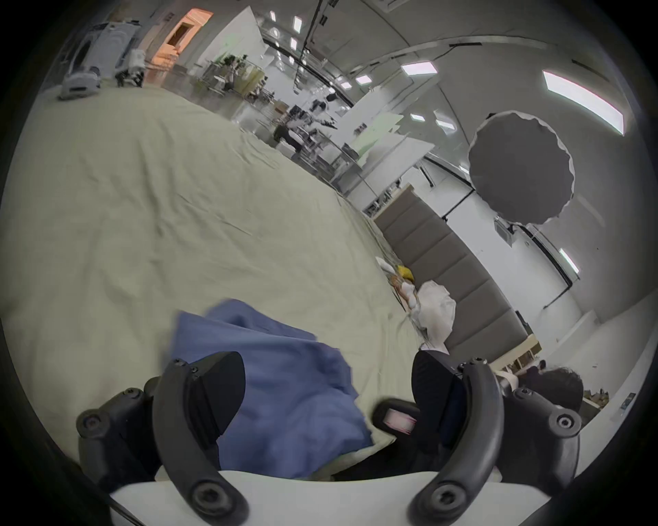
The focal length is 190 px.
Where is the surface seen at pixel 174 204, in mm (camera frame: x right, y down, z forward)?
(-246, -93, 235)

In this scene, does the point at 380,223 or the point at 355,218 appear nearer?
the point at 355,218

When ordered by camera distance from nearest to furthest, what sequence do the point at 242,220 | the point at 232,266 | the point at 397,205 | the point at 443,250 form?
1. the point at 232,266
2. the point at 242,220
3. the point at 443,250
4. the point at 397,205

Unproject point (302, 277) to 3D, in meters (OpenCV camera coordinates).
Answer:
(-0.052, 0.027, 0.371)

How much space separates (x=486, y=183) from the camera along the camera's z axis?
1021mm

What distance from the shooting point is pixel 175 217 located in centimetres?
22.6

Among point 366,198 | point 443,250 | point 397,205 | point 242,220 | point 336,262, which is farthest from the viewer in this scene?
point 366,198

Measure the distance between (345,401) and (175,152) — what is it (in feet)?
1.91

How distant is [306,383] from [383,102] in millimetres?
6842

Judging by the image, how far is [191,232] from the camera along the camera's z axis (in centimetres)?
23.7

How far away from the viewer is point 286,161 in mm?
855

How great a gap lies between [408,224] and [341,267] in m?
0.77

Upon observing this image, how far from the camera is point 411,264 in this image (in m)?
1.00

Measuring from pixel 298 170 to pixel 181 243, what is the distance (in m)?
0.82

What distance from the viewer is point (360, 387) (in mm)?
278

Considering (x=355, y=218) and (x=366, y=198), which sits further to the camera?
(x=366, y=198)

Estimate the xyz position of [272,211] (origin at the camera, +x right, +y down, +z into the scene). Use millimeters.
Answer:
(-139, -125, 447)

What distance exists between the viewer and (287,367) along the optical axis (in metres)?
0.21

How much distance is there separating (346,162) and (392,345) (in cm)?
438.2

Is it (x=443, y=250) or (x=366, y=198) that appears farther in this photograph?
(x=366, y=198)

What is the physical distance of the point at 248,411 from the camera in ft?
0.49

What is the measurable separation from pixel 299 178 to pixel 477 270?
91.3 cm

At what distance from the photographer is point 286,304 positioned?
0.29 m
